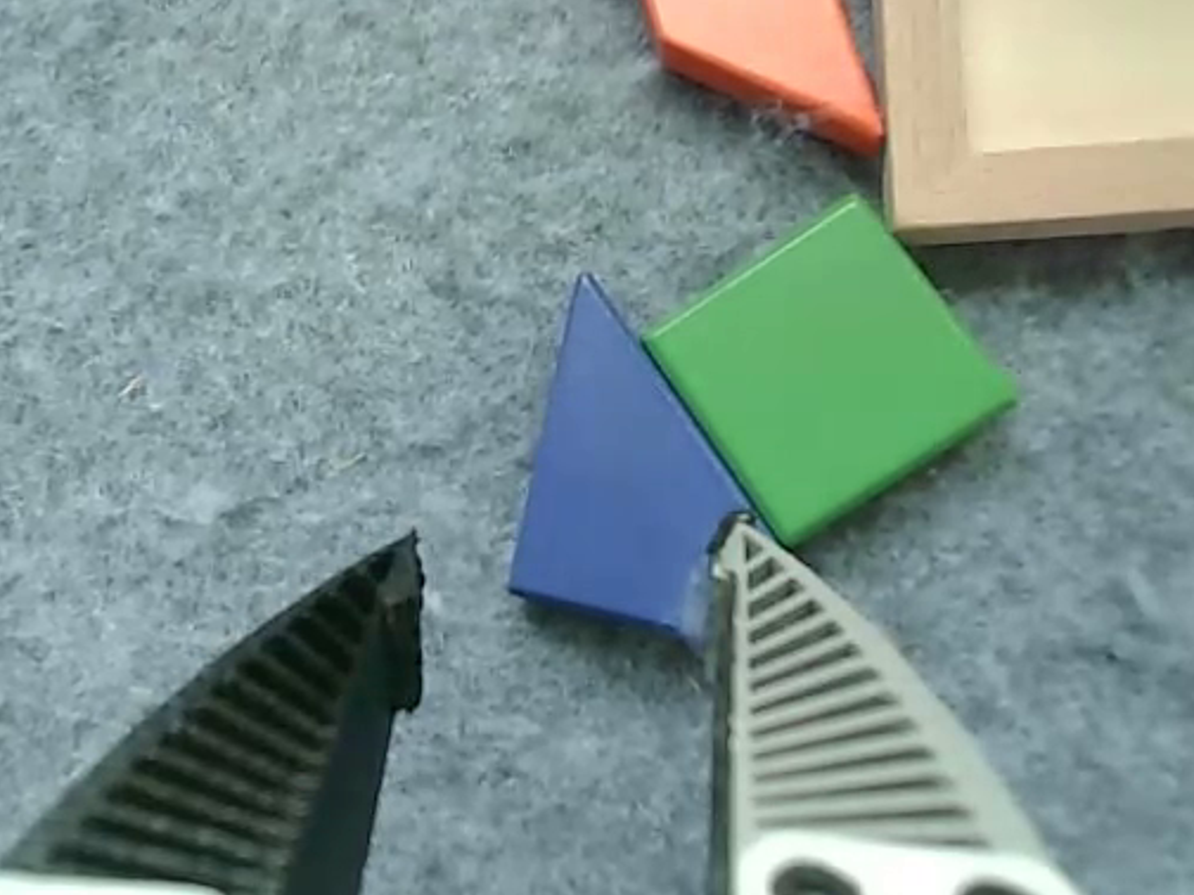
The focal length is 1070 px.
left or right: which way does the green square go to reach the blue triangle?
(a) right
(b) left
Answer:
(b) left
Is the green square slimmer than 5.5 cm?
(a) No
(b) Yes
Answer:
(b) Yes
